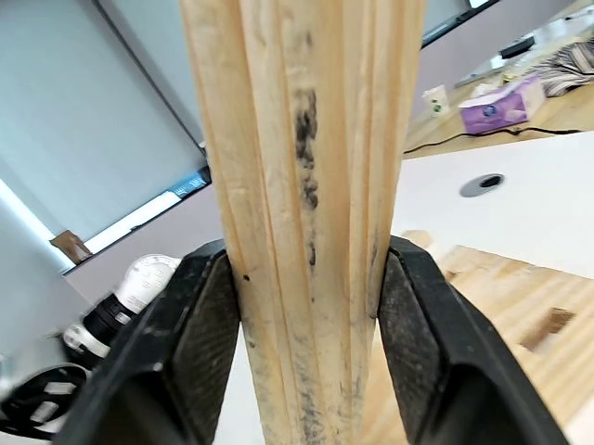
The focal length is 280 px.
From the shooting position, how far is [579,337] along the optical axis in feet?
0.54

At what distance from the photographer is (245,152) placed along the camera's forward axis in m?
0.06

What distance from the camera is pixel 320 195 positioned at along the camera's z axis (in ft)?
0.21

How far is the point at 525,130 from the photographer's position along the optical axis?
0.53 metres

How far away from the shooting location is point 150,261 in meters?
0.33

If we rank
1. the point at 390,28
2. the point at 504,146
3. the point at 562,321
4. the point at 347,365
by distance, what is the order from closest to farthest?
the point at 390,28 → the point at 347,365 → the point at 562,321 → the point at 504,146

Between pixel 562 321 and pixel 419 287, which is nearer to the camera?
pixel 419 287

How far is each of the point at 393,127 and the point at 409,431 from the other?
0.07 metres

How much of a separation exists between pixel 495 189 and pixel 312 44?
16.97 inches

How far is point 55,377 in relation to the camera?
276 mm

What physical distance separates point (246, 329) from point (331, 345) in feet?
0.08

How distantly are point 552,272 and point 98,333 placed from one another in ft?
1.38

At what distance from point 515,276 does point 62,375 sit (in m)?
0.42

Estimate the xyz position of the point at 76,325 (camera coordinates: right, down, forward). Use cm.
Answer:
(-24.6, 10.2, 30.7)

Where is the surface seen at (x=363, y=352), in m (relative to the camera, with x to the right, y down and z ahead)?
(0.019, 0.037, 0.086)

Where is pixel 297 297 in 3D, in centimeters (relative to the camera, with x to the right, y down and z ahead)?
(-0.1, 1.7, 7.5)

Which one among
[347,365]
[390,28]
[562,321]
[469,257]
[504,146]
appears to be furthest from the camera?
[504,146]

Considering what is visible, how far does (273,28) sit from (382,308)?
71 mm

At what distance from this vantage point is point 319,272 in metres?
0.07

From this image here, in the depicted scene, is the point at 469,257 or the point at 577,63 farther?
the point at 577,63

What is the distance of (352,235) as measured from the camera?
0.221 ft

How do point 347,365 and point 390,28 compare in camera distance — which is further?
point 347,365

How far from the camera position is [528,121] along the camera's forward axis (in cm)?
54.9
